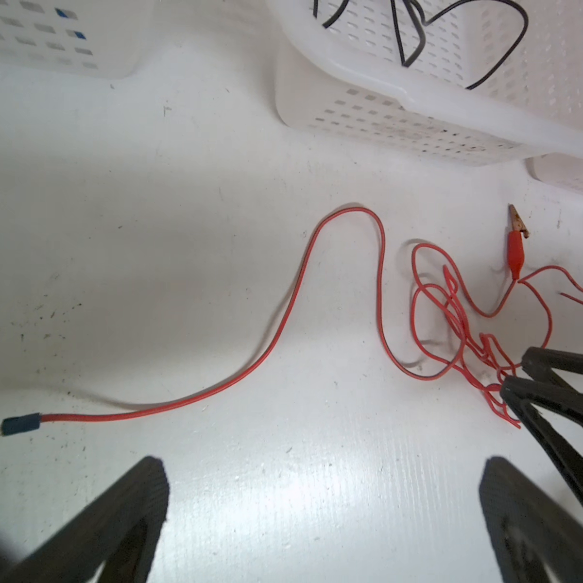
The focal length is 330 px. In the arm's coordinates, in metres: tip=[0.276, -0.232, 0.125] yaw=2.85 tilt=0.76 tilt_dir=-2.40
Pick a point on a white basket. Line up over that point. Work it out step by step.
White basket: pixel (84, 37)
Where the gripper would land: (238, 413)
Gap right in the image ≈ -0.082 m
Gap up in the image ≈ 0.159 m
Image right, in the arm's axes = (cos(yaw), sin(yaw)) = (cos(2.85), sin(2.85)) = (-0.958, 0.287)
Image up, in the arm's axes = (-sin(yaw), cos(yaw)) = (-0.287, -0.958)
Move = gap right · image right + gap up · image up = -0.082 · (-0.958, 0.287) + 0.159 · (-0.287, -0.958) = (0.033, -0.176) m
Goal = tip + move = (0.276, -0.232) + (0.033, -0.176) = (0.309, -0.408) m
Distance to move = √(0.033² + (-0.176)²) = 0.179 m
Lined up already (within 0.02 m)? 0.179 ≥ 0.02, so no
